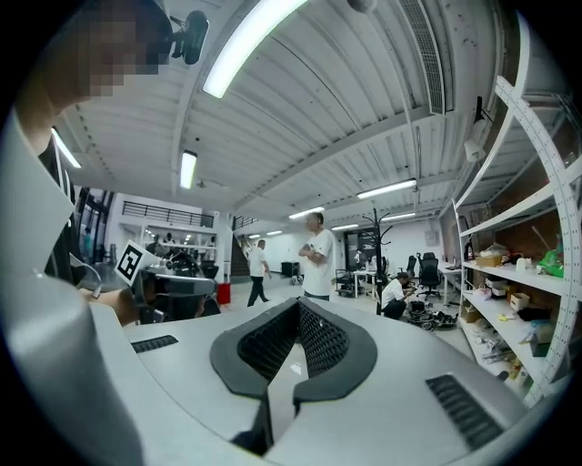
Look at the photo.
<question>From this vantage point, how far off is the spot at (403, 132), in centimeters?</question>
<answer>About 140.5 centimeters.</answer>
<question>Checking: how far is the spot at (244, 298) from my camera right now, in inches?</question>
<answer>Somewhere near 144.4 inches.</answer>
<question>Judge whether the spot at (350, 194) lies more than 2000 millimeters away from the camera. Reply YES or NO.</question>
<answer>YES</answer>
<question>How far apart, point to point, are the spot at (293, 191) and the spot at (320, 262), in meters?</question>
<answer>2.534 meters</answer>
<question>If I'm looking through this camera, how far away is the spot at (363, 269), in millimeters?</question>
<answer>Around 3962 millimeters.</answer>
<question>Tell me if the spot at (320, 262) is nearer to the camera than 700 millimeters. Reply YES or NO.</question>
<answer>NO</answer>
